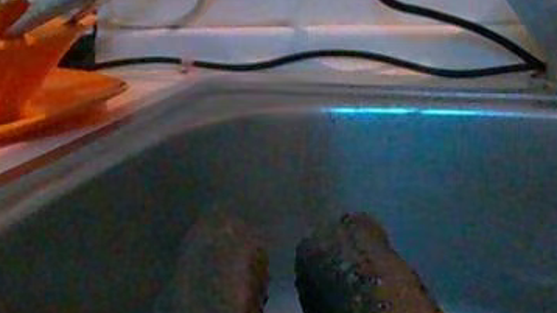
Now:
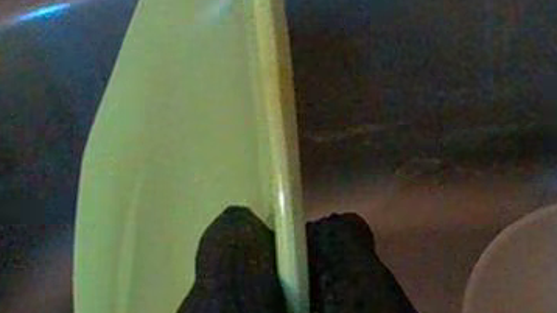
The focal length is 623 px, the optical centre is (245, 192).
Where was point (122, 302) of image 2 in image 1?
out of view
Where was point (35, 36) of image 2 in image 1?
[309, 128]
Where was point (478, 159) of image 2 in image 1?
out of view
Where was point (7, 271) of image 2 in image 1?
hidden
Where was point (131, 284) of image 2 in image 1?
out of view
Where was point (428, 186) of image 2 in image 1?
out of view
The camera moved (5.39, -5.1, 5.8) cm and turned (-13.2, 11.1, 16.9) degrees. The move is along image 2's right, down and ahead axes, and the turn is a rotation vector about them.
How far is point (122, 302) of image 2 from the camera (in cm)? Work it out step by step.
Match in image 1: out of view, so can't triangulate
Depth ≈ 21.2 cm
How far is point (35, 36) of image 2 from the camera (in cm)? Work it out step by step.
Match in image 1: (309, 128)
Lens distortion: small
Corrected for the turn = (309, 128) rotated by (13.2, -11.1, -16.9) degrees = (145, -21)
Shift in x = 145 - 35 = 110 px
Pixels from centre = 145 - 245 = -100 px
Depth = (focal length · move right - pixels from centre · move ahead) / shift = (623 · 5.39 - (-100) · 5.8) / 110 = (3357.97 - (-580)) / 110 = 3937.97 / 110 = 35.8 cm
